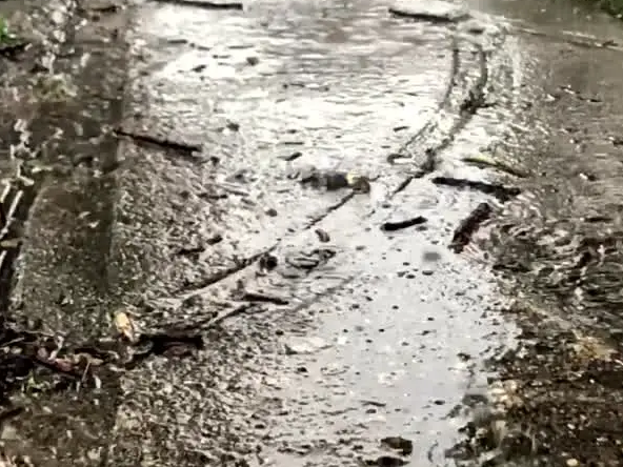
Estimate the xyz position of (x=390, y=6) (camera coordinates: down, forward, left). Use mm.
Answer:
(-1001, 4994, -351)

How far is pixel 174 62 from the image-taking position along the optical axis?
4.16 meters

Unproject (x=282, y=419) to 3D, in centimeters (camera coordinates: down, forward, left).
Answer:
(34, 206, 5)

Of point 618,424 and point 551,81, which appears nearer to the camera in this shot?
point 618,424

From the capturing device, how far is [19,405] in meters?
2.11

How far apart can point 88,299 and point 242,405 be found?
54 centimetres

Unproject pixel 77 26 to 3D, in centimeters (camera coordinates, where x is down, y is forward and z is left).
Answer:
(-81, 456, 91)

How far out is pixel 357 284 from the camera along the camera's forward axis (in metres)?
2.53

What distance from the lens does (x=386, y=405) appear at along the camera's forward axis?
6.84 ft

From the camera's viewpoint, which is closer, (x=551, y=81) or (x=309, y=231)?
(x=309, y=231)

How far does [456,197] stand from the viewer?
2971mm

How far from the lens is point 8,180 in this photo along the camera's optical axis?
3062 millimetres

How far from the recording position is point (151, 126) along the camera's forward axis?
138 inches

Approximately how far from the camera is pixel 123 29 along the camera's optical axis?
4546 mm

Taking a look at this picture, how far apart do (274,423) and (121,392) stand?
304 millimetres

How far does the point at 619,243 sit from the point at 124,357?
3.94ft

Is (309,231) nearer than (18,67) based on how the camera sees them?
Yes

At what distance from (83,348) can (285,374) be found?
41cm

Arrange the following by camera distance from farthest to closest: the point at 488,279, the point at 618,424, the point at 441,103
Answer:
the point at 441,103 > the point at 488,279 > the point at 618,424

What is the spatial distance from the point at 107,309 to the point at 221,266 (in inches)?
11.8

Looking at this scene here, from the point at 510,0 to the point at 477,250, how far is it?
2699 millimetres

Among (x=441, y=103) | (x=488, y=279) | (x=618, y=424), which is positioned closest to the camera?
(x=618, y=424)

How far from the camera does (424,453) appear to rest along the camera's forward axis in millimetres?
1943
